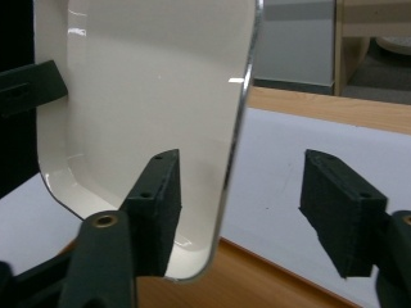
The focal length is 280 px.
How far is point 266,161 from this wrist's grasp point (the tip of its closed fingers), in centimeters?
24.1

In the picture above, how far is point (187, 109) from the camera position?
150 millimetres

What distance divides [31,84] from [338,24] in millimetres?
1356

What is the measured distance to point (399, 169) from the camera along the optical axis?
28.2 cm

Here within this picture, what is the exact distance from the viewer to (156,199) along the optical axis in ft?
0.231

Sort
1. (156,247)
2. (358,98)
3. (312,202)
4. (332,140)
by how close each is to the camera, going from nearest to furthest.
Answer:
(156,247) < (312,202) < (332,140) < (358,98)

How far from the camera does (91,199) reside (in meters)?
0.201

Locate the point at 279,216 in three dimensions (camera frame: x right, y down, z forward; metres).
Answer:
(0.075, 0.063, 0.279)

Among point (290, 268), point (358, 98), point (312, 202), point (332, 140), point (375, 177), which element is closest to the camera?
point (312, 202)

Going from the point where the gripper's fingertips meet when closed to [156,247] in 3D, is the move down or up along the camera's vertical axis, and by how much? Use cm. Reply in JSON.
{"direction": "down", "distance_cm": 1.7}

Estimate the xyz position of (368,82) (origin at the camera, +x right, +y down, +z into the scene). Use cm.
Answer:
(88.2, -38.7, 146.7)

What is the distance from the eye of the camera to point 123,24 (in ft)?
0.550

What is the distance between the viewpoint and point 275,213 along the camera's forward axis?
0.283 meters

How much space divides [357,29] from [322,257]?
1.270m

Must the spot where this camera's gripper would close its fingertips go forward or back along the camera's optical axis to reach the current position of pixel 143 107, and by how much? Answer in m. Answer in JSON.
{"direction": "forward", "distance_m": 0.056}

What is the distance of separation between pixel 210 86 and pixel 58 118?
0.125m

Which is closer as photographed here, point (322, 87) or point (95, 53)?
point (95, 53)

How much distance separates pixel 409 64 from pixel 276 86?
73.6 centimetres

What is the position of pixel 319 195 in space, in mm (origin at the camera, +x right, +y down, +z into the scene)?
(37, 13, 88)

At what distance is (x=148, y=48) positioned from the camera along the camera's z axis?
16.0 centimetres

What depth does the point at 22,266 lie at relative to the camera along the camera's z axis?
12.55 inches

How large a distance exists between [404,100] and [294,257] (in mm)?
1394

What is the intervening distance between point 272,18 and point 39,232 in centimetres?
136.2

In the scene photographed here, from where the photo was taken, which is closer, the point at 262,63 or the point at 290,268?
the point at 290,268

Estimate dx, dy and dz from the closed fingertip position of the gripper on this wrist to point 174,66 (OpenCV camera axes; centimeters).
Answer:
(-3.1, -5.4, 4.0)

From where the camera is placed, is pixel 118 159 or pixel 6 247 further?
pixel 6 247

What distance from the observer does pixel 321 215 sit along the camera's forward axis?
0.287 ft
